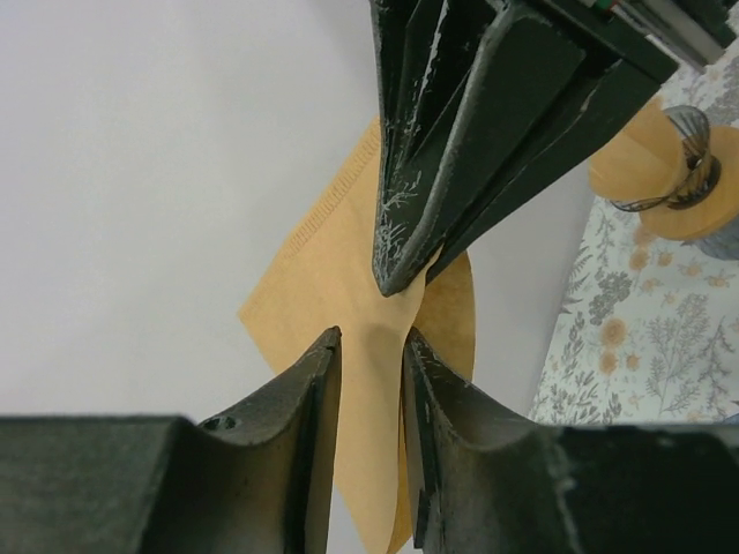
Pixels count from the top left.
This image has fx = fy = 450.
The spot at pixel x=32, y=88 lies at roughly 515 millimetres from the camera.
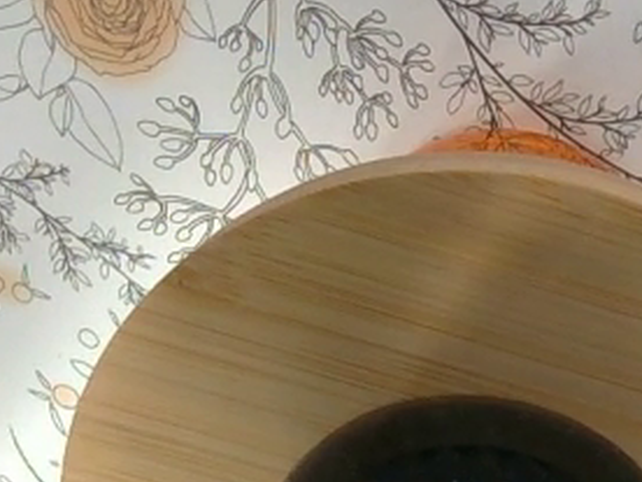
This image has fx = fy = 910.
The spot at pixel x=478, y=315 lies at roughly 112 millimetres from the camera.
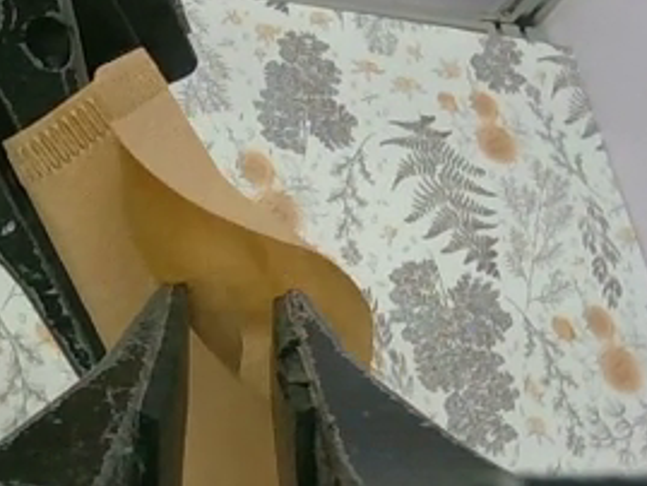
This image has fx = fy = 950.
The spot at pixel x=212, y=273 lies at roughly 151 millimetres from the camera.
